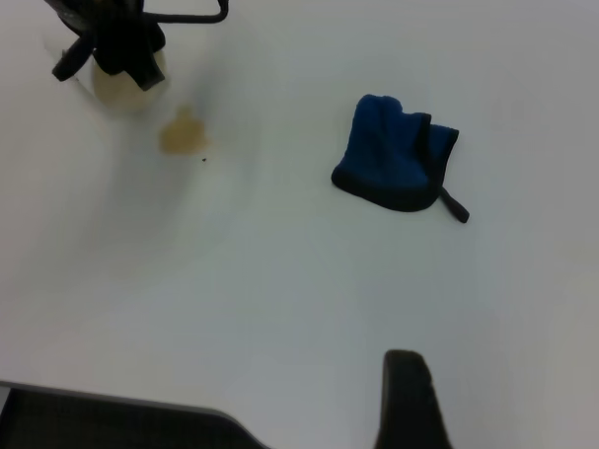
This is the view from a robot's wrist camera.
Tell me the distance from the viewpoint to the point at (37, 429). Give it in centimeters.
129.2 cm
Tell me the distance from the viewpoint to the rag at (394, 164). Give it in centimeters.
57.2 cm
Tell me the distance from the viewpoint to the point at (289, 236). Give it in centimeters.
55.1 cm
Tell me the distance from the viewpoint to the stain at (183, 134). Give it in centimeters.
62.0 cm
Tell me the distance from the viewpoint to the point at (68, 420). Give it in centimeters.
129.8 cm
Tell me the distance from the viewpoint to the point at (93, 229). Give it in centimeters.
56.0 cm
